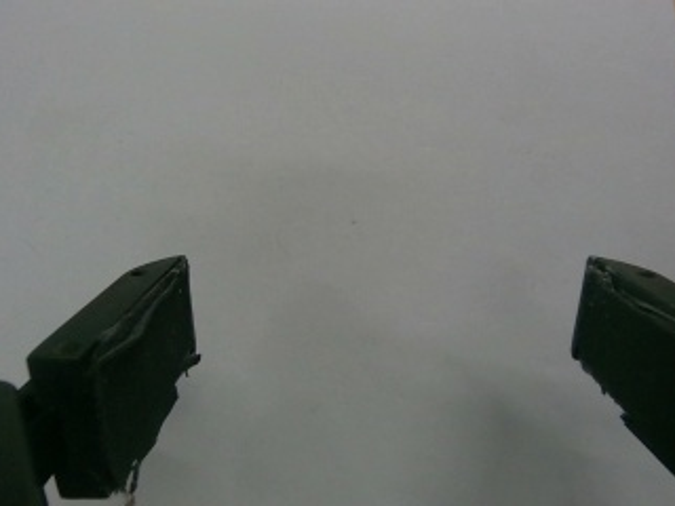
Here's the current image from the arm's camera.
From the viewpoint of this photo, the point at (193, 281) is 14.3 centimeters away.
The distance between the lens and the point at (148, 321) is 7.4 centimeters.
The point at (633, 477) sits 12.0 centimeters from the camera.
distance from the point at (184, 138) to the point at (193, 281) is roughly 6.1 centimeters
